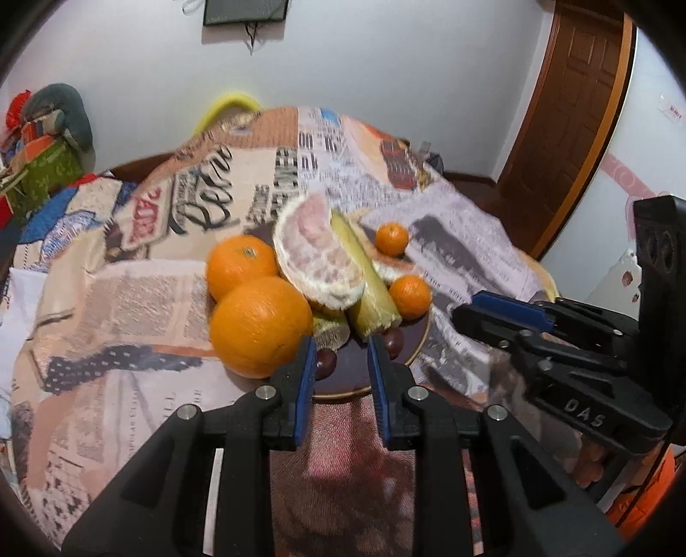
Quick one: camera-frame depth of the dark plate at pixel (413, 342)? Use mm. It's about 201 millimeters away.
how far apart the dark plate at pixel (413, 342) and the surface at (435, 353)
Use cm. I get 2.4 centimeters.
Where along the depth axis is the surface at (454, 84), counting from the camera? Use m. 1.292 meters.
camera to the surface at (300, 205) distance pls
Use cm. That's 21.8 centimeters.
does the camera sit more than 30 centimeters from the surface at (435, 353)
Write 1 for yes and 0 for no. 0
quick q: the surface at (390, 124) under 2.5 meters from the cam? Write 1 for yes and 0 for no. 1
